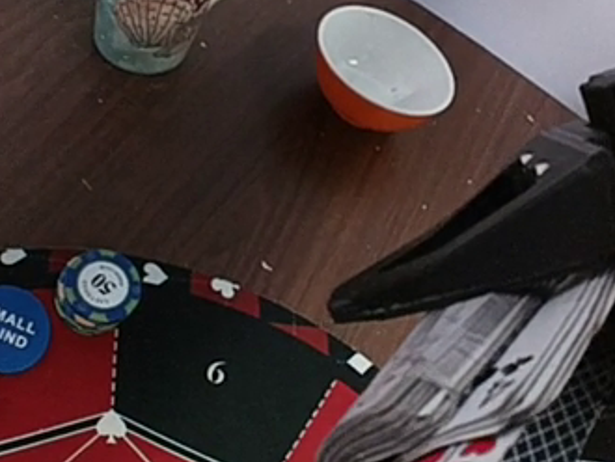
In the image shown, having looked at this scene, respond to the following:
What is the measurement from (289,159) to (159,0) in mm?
145

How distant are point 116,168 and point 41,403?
159 mm

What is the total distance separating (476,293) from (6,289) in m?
0.27

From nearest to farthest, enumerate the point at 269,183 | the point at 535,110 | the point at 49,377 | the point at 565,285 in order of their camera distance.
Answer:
the point at 565,285 → the point at 49,377 → the point at 269,183 → the point at 535,110

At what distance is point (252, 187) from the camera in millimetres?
422

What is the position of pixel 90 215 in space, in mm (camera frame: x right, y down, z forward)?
(-131, -8, 365)

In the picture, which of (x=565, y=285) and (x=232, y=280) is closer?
(x=565, y=285)

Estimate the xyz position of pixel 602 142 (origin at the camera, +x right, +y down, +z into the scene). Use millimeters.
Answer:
(69, -20, 135)

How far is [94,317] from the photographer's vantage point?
29.7 cm

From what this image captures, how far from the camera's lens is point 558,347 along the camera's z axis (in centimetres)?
10.0

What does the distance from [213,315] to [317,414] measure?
0.08 meters

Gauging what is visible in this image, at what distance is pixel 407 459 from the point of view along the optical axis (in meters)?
0.10

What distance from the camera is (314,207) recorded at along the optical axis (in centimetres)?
43.3

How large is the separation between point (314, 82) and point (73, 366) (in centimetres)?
30.1

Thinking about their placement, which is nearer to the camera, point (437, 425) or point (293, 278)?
point (437, 425)

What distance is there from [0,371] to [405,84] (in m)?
0.37

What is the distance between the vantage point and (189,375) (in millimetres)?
334

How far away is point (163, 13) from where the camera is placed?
388 mm

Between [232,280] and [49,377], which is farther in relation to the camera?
[232,280]

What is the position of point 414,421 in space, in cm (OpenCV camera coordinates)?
(1.7, 3.1, 9.8)

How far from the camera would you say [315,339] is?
0.38 m

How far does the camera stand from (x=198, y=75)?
18.06 inches

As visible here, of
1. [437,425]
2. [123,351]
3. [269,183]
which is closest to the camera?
[437,425]
